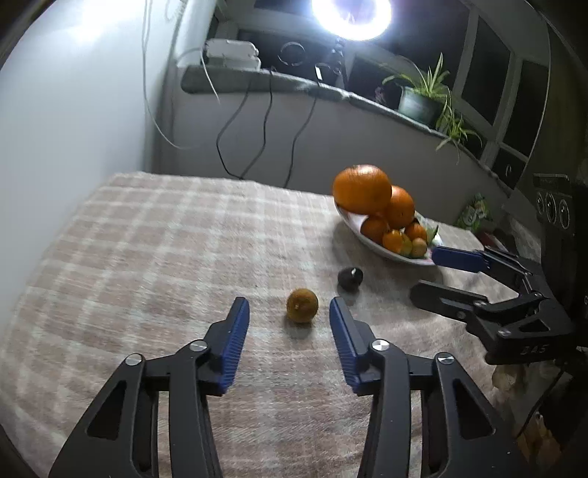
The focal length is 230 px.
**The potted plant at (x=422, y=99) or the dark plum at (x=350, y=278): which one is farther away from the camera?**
The potted plant lies farther out.

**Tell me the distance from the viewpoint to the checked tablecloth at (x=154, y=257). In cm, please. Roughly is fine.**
Looks like 19 centimetres.

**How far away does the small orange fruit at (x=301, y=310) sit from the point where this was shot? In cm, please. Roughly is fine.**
It's roughly 17 centimetres from the lens.

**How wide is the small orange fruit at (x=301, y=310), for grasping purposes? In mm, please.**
About 25 millimetres.

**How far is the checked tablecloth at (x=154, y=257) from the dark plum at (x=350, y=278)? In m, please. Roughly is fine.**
I get 0.19 metres.

